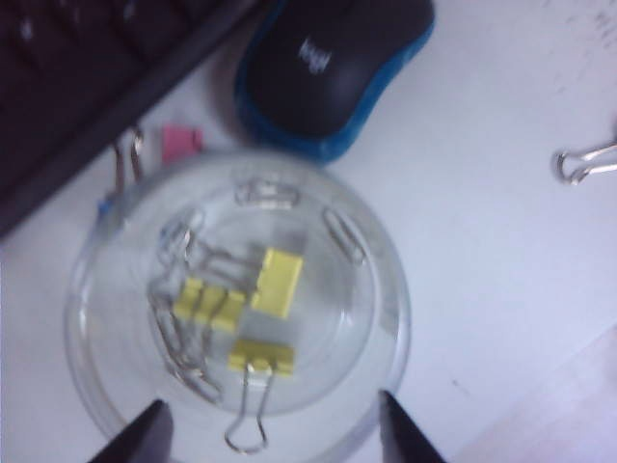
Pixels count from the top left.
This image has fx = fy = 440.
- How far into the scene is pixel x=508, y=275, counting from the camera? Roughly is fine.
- 7 in, roughly.
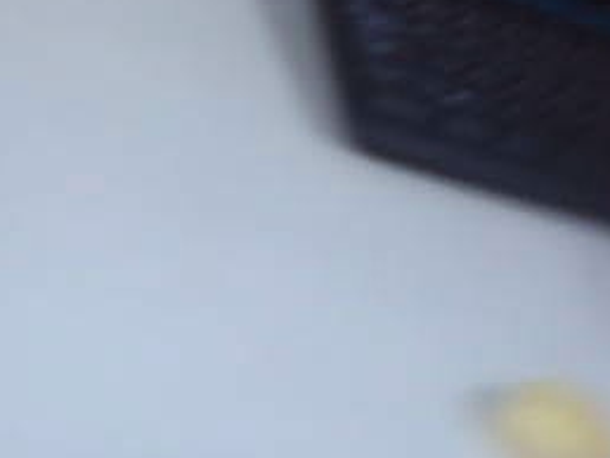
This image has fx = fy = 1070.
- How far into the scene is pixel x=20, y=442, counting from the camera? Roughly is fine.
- 8 in, roughly.
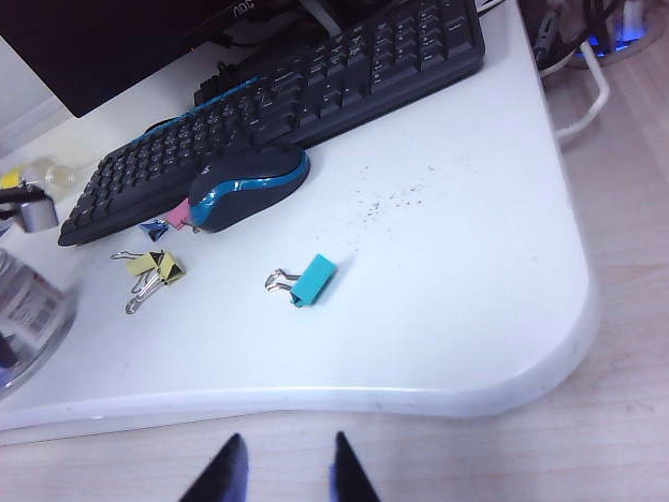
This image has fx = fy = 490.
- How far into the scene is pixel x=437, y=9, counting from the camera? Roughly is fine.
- 15 in, roughly.
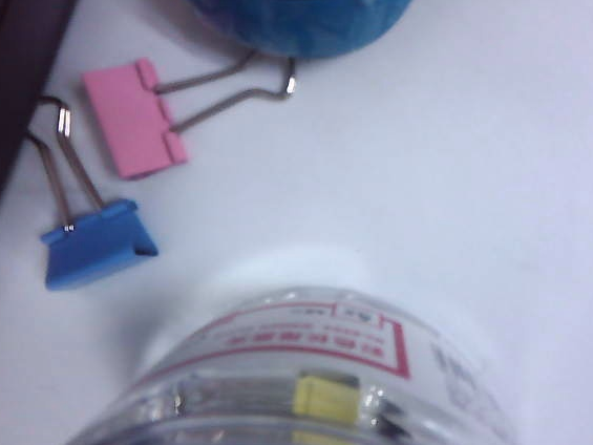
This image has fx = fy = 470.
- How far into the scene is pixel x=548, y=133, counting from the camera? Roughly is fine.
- 4 in, roughly.
